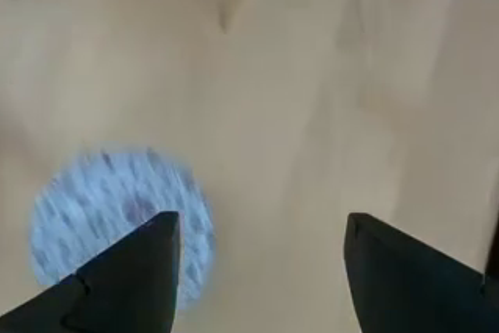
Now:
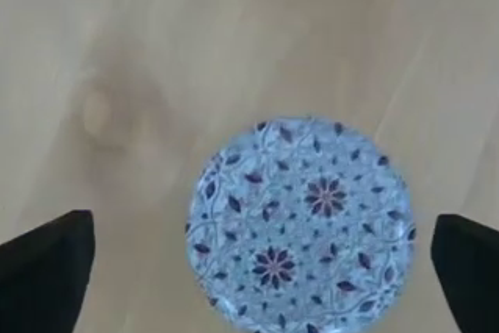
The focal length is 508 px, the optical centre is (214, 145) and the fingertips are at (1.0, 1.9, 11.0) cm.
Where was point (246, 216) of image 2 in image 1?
[77, 230]
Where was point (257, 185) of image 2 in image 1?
[85, 206]
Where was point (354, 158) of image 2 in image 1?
[165, 183]
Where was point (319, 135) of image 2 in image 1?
[137, 165]
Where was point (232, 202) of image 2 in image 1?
[65, 219]
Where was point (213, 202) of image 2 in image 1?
[49, 218]
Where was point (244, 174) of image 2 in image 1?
[75, 197]
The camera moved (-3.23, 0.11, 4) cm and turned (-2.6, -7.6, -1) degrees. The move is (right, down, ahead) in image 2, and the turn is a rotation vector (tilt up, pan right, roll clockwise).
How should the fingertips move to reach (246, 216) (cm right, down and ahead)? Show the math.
Same point in image 1: (77, 230)
Lens distortion: small
Corrected for the turn = (77, 230) rotated by (2.6, 7.6, 1) degrees = (147, 203)
Shift in x = 147 − 246 = -99 px
Pixels from centre = 147 − 214 = -67 px
Depth = (focal length × move right − pixels from centre × move ahead) ÷ shift = (508 × (-3.23) − (-67) × 4) ÷ (-99) = (-1640.84 − (-268)) ÷ (-99) = -1372.84 ÷ (-99) = 13.9 cm
Right of the camera = (x − centre x) × depth ÷ focal length = (246 − 214) × 13.9 ÷ 508 = 0.9 cm
Down from the camera = (y − centre y) × depth ÷ focal length = (216 − 145) × 13.9 ÷ 508 = 1.9 cm
From the fingertips = (right, down, depth) − fingertips = (0.9, 1.9, 13.9) − (1.0, 1.9, 11.0) = (-0.1, 0.0, 2.9) cm
If I closed now, would that point be between the fingertips? no
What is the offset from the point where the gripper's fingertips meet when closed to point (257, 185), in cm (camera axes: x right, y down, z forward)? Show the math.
Same point in image 1: (85, 206)
Lens distortion: small
Corrected for the turn = (85, 206) rotated by (2.6, 7.6, 1) degrees = (154, 180)
Shift in x = 154 − 257 = -103 px
Pixels from centre = 154 − 214 = -60 px
Depth = (focal length × move right − pixels from centre × move ahead) ÷ shift = (508 × (-3.23) − (-60) × 4) ÷ (-103) = (-1640.84 − (-240)) ÷ (-103) = -1400.84 ÷ (-103) = 13.6 cm
Right of the camera = (x − centre x) × depth ÷ focal length = (257 − 214) × 13.6 ÷ 508 = 1.2 cm
Down from the camera = (y − centre y) × depth ÷ focal length = (185 − 145) × 13.6 ÷ 508 = 1.1 cm
From the fingertips = (right, down, depth) − fingertips = (1.2, 1.1, 13.6) − (1.0, 1.9, 11.0) = (0.2, -0.8, 2.6) cm
If I closed now, would that point be between the fingertips? no
